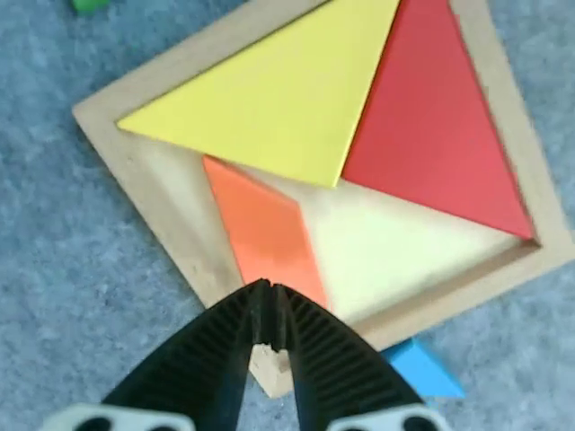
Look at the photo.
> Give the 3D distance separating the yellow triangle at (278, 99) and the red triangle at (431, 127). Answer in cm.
Around 4.7 cm.
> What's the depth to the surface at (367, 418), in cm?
Maybe 7.4 cm.
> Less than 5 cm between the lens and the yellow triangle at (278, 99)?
no
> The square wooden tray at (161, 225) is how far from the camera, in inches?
Depth: 5.0 in.
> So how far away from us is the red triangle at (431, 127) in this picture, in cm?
12.3 cm from the camera.
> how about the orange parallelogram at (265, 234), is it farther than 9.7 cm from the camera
yes
